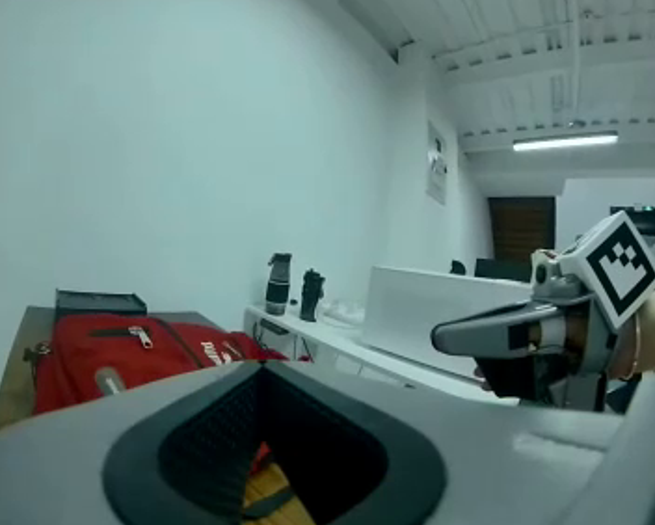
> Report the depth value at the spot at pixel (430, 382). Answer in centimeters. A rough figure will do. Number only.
67
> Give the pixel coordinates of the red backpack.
(125, 356)
